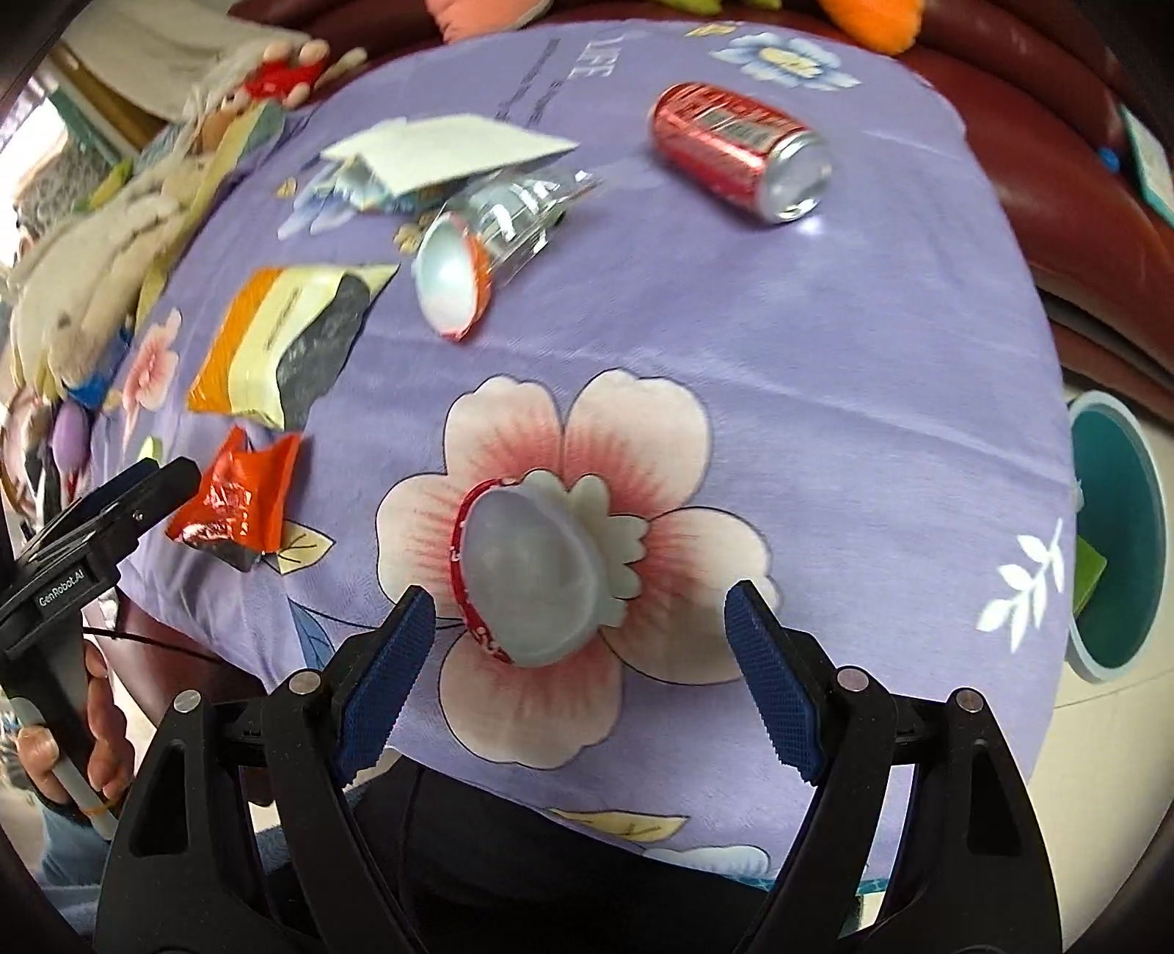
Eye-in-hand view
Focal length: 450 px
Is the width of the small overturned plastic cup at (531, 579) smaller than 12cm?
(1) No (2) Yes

2

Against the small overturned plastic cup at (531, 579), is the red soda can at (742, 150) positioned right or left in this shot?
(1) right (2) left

1

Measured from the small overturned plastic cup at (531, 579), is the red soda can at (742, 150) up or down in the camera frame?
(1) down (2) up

2

